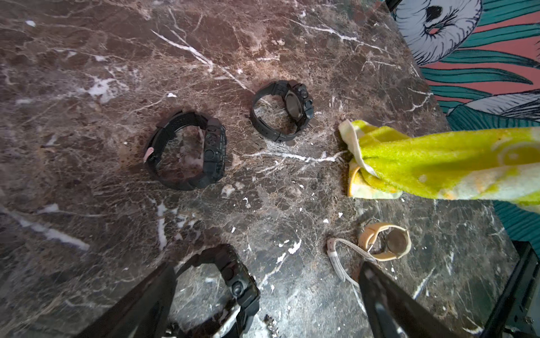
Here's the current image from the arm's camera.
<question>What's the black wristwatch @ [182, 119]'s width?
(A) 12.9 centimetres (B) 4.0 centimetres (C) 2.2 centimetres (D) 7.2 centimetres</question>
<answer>(D) 7.2 centimetres</answer>
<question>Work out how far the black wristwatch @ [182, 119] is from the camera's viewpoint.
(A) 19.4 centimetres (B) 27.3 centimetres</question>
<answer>(A) 19.4 centimetres</answer>
